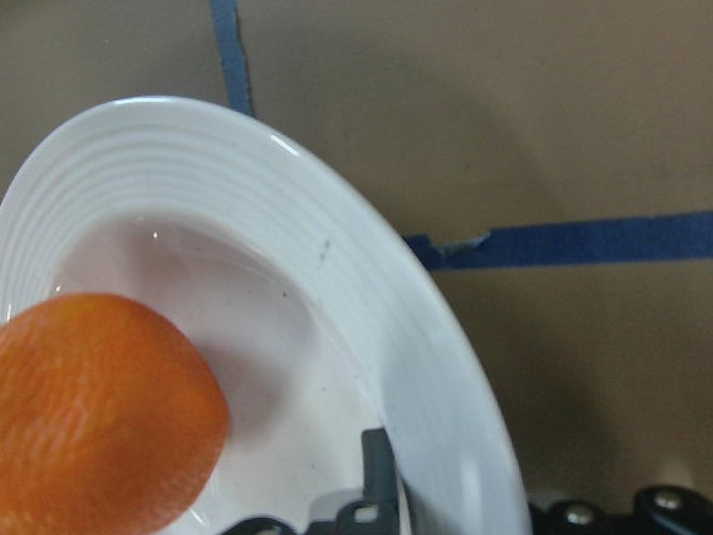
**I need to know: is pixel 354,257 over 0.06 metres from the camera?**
Yes

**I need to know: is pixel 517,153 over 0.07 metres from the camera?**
Yes

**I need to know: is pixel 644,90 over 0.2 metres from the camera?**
No

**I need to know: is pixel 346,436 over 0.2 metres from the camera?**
No

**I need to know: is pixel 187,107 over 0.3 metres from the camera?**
No

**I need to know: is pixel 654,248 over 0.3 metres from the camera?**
No

